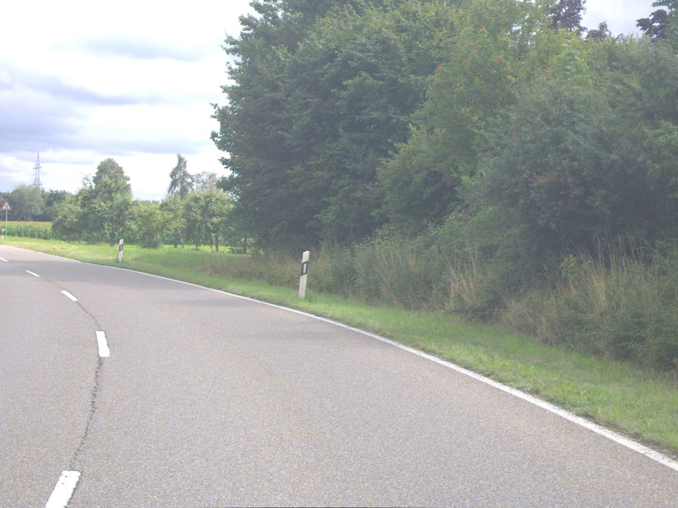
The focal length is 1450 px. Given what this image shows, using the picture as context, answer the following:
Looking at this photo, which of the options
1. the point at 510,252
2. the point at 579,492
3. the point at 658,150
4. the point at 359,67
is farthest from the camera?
the point at 359,67

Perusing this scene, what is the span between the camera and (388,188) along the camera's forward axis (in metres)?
34.7

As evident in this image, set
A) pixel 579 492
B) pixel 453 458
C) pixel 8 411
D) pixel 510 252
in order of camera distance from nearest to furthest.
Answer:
1. pixel 579 492
2. pixel 453 458
3. pixel 8 411
4. pixel 510 252

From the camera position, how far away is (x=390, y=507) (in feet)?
26.5

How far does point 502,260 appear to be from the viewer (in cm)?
2462

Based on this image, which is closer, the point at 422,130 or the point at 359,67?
the point at 422,130

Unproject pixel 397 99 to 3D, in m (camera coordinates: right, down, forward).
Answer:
(1.43, -3.76, 35.50)

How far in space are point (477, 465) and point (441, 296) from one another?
16680 mm

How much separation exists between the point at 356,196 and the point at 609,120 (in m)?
17.6

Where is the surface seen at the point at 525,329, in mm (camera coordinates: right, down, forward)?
(2650, 1070, 20698)

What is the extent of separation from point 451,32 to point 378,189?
4.33 metres

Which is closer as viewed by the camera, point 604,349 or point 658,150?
point 604,349

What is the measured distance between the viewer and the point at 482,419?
458 inches

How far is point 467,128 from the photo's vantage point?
29.7 metres

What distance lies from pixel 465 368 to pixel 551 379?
1.61 m

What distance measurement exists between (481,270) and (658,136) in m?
6.05

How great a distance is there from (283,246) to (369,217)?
10.6 metres

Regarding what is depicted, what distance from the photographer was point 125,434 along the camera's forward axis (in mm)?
10880

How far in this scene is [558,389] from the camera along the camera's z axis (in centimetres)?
1330

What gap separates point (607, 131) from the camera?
1942 cm

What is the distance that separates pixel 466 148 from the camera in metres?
29.4

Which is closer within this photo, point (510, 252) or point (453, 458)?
point (453, 458)

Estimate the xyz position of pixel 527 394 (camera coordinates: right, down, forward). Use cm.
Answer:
(172, 128, 1330)
